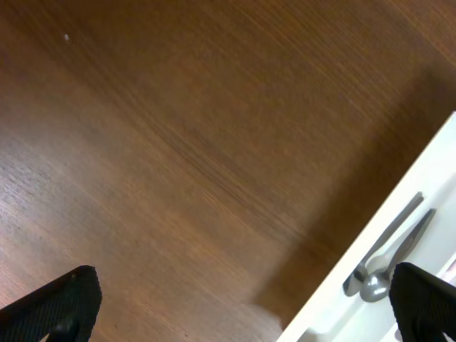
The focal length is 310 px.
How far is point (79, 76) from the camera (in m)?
0.343
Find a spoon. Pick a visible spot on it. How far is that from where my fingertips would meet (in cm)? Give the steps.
Where the fingertips would meet: pixel (245, 281), depth: about 9.5 cm
Spoon: pixel (376, 285), depth: about 35.4 cm
Ahead = object depth - fingertip depth = 35.4 - 9.5 = 25.9 cm
Right of the fingertips: about 14.9 cm
Down from the fingertips: about 9.7 cm
Total distance = sqrt(ahead^2 + right^2 + down^2) = sqrt(25.9^2 + 14.9^2 + 9.7^2) = 31.4 cm
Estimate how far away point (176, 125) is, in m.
0.347
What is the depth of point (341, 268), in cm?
31.3
